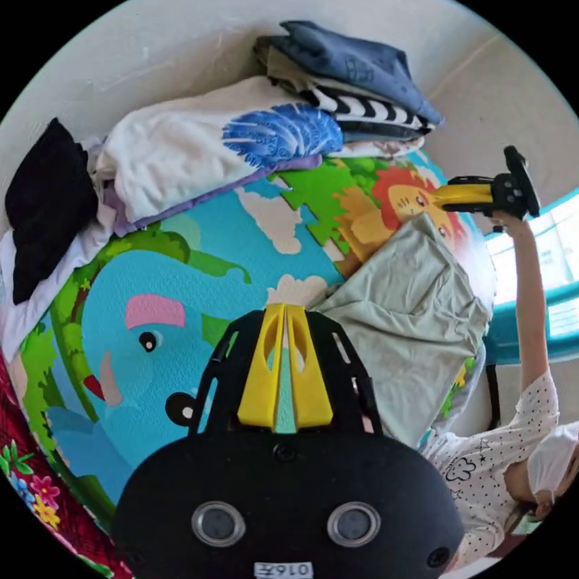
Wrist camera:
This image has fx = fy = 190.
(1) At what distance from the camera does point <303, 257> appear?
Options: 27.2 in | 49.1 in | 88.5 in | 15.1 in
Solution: 15.1 in
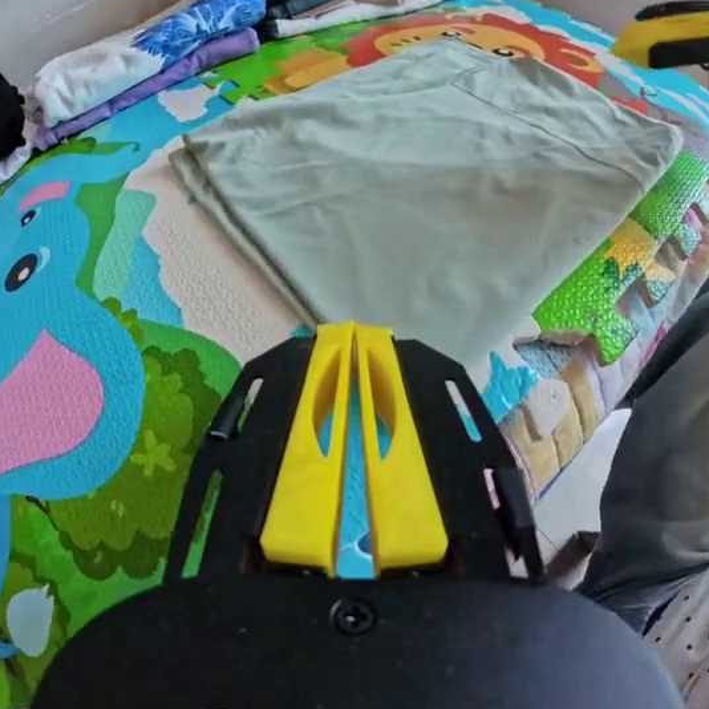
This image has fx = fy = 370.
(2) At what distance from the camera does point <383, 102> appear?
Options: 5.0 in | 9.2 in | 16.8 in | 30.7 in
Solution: 16.8 in
